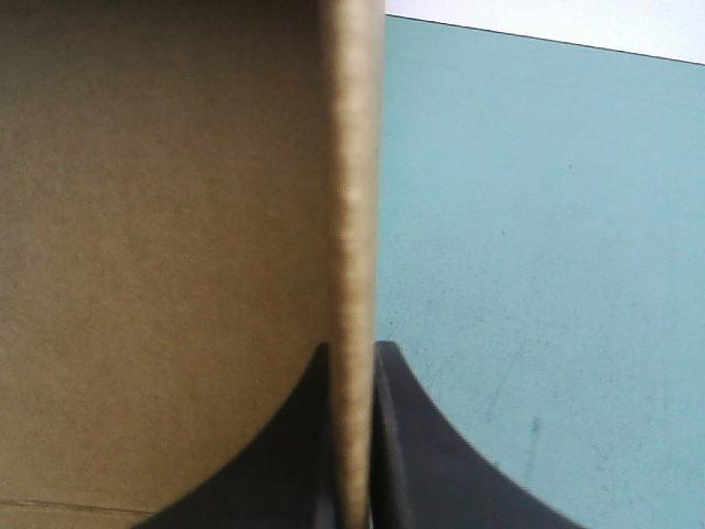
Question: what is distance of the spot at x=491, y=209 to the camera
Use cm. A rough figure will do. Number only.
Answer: 45

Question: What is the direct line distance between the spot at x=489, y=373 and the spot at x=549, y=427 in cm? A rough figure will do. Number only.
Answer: 5

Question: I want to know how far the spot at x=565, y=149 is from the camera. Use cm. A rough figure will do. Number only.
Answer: 48

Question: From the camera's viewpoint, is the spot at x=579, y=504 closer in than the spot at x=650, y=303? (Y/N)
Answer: Y

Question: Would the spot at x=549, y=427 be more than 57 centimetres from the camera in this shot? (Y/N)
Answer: N

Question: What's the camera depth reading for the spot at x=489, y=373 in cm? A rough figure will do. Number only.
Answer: 39

